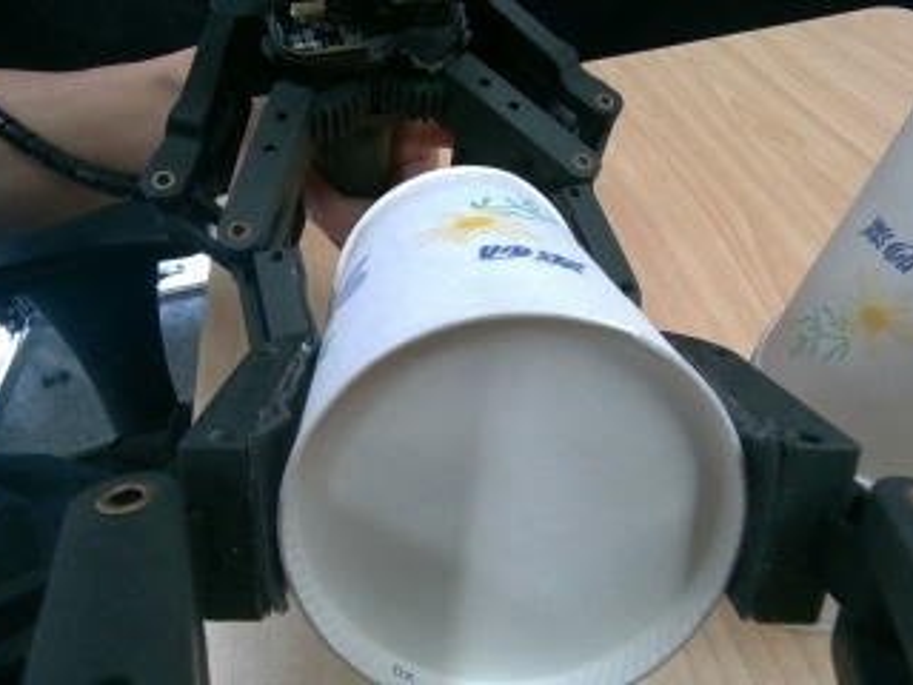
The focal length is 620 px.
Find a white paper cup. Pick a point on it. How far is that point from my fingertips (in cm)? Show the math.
Where the fingertips would meet: pixel (478, 378), depth ≈ 11.2 cm
White paper cup: pixel (512, 495), depth ≈ 7.5 cm
Ahead = object depth - fingertip depth = 7.5 - 11.2 = -3.7 cm
Right of the fingertips ≈ 0.1 cm
Down from the fingertips ≈ 1.2 cm
Straight-line distance = sqrt(ahead^2 + right^2 + down^2) = sqrt((-3.7)^2 + 0.1^2 + 1.2^2) = 3.9 cm
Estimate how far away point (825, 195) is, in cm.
37.9
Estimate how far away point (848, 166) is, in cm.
39.6
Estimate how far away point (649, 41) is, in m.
0.68
